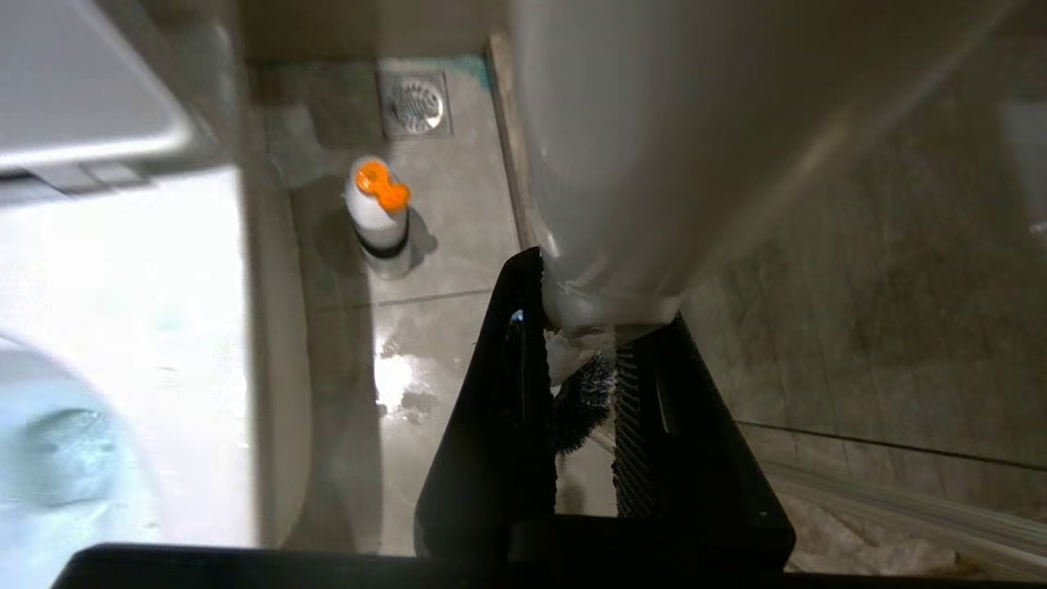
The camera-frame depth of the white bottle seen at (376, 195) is 481 millimeters.
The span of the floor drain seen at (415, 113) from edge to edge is 94 millimeters.
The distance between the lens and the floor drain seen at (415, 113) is 778 millimeters.
